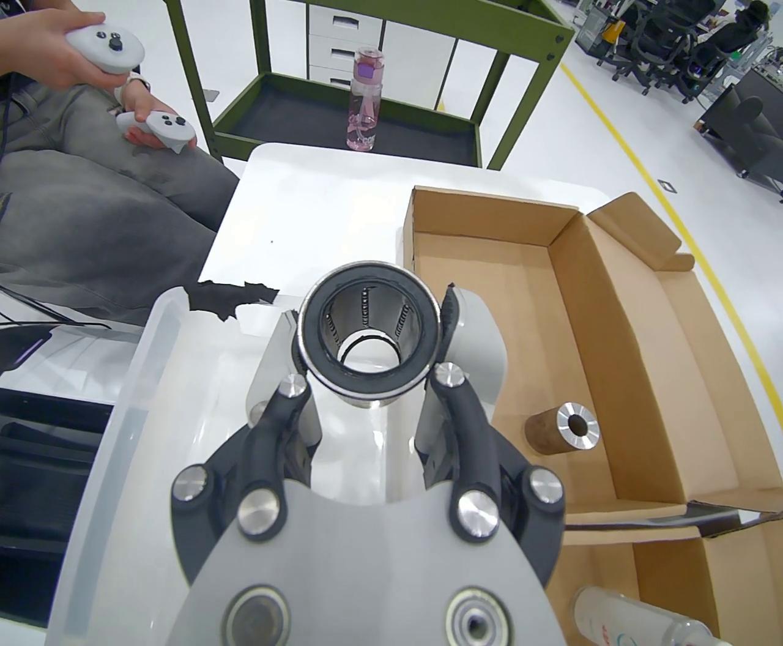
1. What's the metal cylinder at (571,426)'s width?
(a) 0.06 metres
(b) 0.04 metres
(b) 0.04 metres
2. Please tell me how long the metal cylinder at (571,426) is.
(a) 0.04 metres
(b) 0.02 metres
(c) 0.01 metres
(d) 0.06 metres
(d) 0.06 metres
